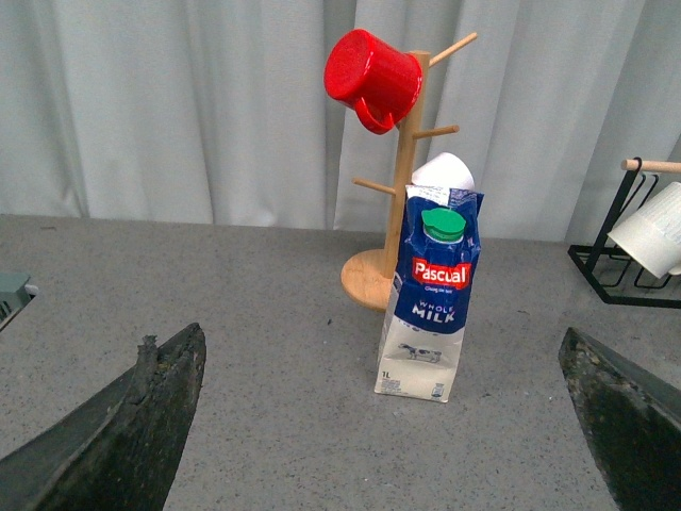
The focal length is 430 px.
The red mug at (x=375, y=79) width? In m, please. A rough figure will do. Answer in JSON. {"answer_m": 0.07}
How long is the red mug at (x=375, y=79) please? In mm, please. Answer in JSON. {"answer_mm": 92}
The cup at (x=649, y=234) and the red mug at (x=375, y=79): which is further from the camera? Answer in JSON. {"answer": "cup"}
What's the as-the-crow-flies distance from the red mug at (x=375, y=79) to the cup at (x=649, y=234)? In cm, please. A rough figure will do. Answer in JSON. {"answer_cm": 40}
